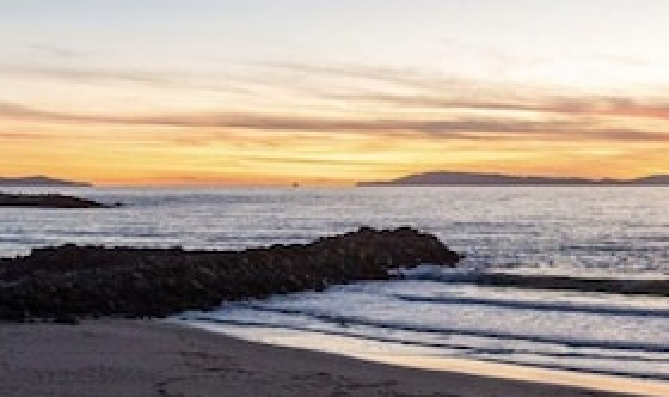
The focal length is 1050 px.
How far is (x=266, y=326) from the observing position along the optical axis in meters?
25.1

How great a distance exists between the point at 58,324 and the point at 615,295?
52.2ft

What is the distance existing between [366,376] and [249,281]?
16.6 metres

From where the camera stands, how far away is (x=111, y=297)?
27705mm

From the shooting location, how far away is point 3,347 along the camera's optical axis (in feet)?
64.2

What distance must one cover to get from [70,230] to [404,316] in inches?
2092

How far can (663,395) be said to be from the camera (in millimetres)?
15107

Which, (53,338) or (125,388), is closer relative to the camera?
(125,388)

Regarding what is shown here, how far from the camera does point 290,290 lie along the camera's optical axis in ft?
110

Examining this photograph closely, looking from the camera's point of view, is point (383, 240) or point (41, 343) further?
point (383, 240)

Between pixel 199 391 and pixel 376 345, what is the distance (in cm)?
720

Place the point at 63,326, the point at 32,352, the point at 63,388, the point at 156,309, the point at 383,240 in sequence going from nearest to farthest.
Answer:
the point at 63,388 < the point at 32,352 < the point at 63,326 < the point at 156,309 < the point at 383,240

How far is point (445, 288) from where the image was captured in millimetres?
34077

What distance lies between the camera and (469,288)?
112 ft

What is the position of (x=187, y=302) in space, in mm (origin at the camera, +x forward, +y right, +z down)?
(29128, -3867, 2763)

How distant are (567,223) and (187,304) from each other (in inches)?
2099

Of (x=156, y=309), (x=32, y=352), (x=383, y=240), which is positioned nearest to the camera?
(x=32, y=352)

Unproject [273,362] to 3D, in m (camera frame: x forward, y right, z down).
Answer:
(17.93, -0.97, 2.71)

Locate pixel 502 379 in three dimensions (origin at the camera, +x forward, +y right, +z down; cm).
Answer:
(1644, 264, 282)

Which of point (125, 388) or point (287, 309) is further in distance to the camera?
point (287, 309)

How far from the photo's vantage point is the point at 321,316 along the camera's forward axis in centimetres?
2703

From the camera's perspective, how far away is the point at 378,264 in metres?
39.5

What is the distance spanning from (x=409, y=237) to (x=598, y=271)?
394 inches
